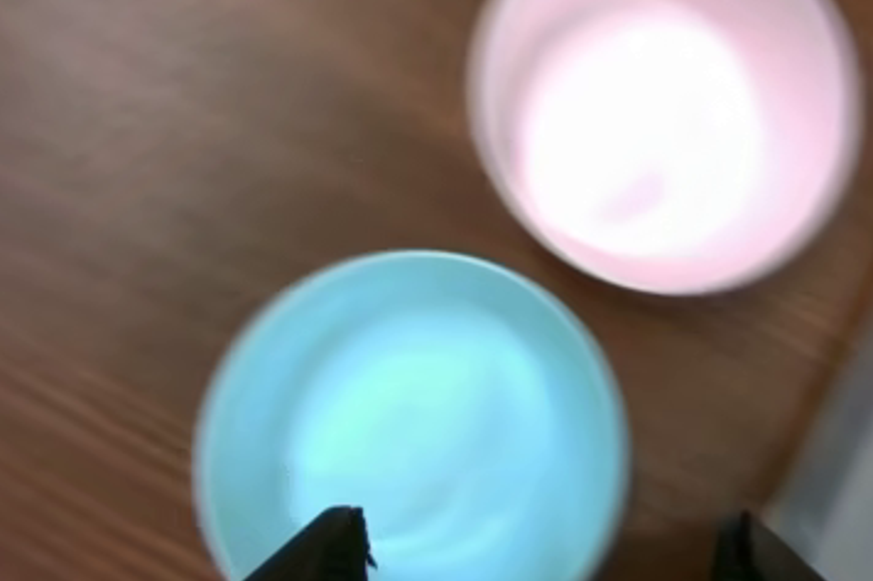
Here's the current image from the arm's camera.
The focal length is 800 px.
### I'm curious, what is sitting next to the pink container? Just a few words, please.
A light blue bowl

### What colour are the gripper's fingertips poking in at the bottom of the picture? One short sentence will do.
The gripper's fingertips are black.

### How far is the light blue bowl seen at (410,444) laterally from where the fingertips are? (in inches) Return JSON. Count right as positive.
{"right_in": -1.8}

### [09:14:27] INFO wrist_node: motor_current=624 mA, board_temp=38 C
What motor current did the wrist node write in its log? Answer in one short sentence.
The logged motor current was 624 mA.

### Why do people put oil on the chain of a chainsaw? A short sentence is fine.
Oil reduces friction and heat so the chain and bar wear more slowly.

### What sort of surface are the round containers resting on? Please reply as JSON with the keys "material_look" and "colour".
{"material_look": "wood grain", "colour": "brown"}

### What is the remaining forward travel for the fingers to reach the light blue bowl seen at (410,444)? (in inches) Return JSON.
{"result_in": 5.6}

